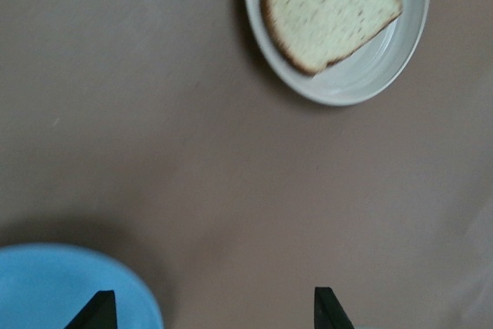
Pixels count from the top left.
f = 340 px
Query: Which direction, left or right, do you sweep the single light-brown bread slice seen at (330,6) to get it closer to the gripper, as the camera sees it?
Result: Left
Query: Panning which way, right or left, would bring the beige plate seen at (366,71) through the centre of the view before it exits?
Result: Right
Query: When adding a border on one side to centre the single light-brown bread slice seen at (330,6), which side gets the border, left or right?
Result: Right
